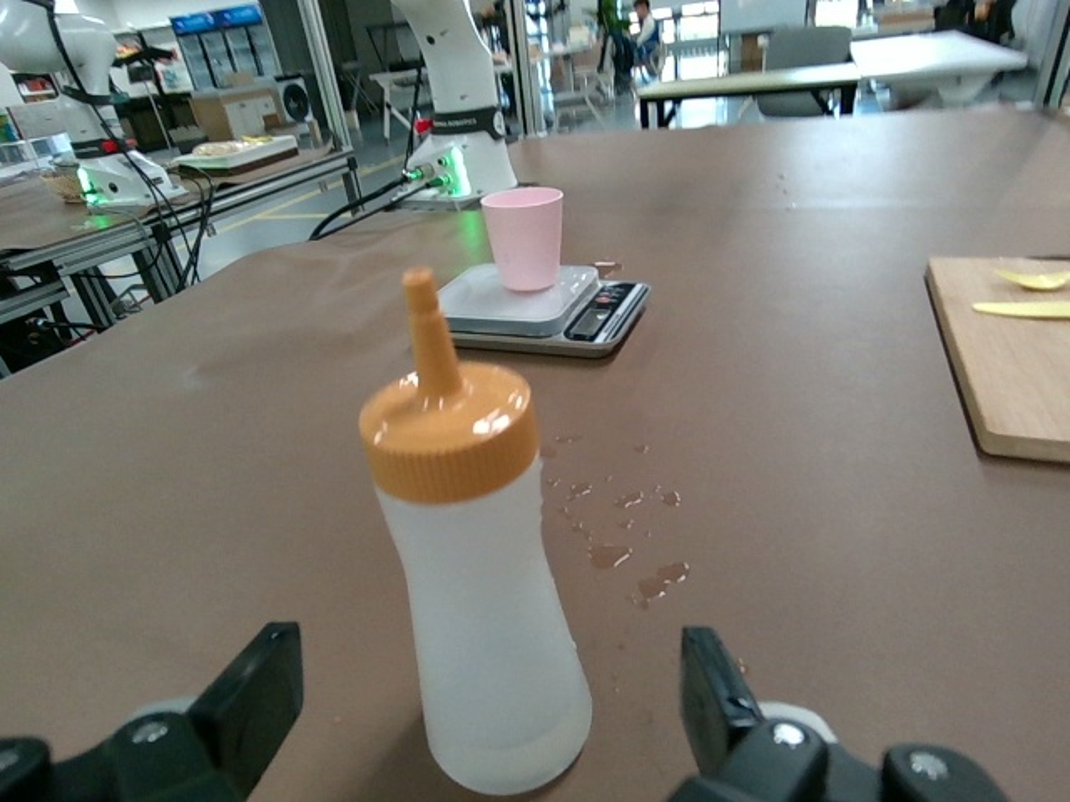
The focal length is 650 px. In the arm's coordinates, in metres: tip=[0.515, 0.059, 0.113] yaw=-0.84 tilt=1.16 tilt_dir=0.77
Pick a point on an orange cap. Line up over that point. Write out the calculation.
Orange cap: at (447, 433)
Going straight down, the gripper lands: below the picture
Gap right in the picture ≈ -0.009 m
Gap up in the picture ≈ 0.038 m
Picture right, in the arm's axes = (cos(yaw), sin(yaw)) = (cos(-0.84), sin(-0.84)) = (0.667, -0.745)
Picture up, in the arm's axes = (-sin(yaw), cos(yaw)) = (0.745, 0.667)
Move = gap right × picture right + gap up × picture up = -0.009 × (0.667, -0.745) + 0.038 × (0.745, 0.667) = (0.022, 0.032) m
New position = tip + move = (0.515, 0.059) + (0.022, 0.032) = (0.537, 0.091) m
Length of the move = √(0.022² + 0.032²) = 0.039 m
Lined up to begin with (within 0.02 m)? 0.039 ≥ 0.02, so no
